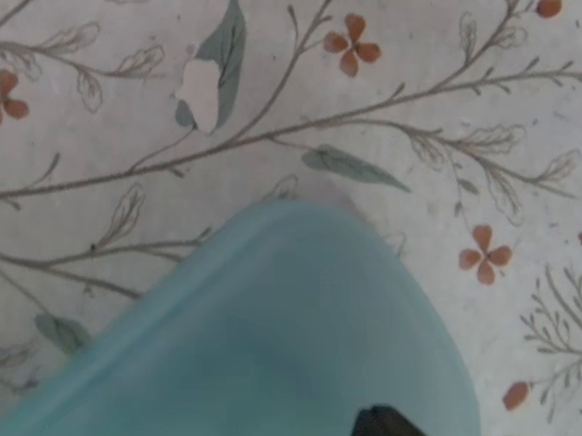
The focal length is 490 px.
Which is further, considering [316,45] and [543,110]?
[543,110]

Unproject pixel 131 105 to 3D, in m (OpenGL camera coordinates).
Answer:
(-0.036, 0.024, -0.103)

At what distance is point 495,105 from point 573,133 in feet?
0.076

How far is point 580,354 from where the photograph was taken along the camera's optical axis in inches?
6.13

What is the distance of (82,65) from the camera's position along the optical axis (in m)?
0.097

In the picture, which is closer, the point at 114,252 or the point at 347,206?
the point at 114,252

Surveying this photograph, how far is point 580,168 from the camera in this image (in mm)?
151

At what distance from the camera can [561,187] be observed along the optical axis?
0.149 meters

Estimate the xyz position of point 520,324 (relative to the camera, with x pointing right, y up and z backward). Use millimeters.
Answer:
(54, -24, -148)

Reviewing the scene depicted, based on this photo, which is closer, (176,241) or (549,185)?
(176,241)

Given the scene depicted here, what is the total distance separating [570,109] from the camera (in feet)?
0.487

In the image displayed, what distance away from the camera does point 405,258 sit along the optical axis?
0.134m

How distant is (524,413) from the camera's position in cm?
15.0

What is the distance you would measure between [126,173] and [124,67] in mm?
22

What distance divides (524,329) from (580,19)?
7.6 cm

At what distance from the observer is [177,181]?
0.109 m

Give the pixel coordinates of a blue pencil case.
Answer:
(208, 330)
